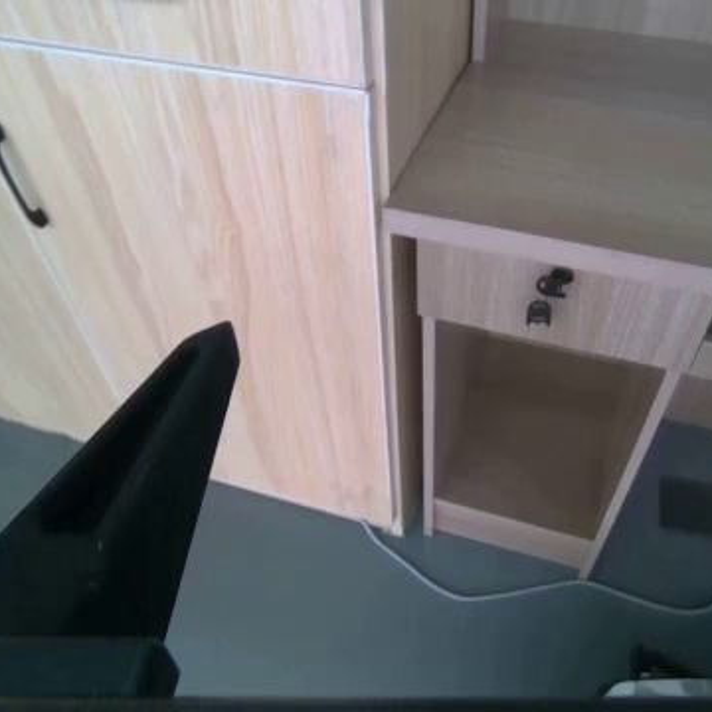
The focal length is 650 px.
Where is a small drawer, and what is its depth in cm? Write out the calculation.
Position in the image: (625, 319)
Endpoints: (417, 277), (702, 335)
Span in the image = √((702 − 417)² + (335 − 277)²) = 291 px
Actual span ≈ 26.1 cm
Depth = focal length × actual span / span in the image = 650 × 26.1 / 291 = 58.3 cm
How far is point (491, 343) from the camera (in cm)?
110.7
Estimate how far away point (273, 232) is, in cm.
61.7
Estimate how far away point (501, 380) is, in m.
1.07
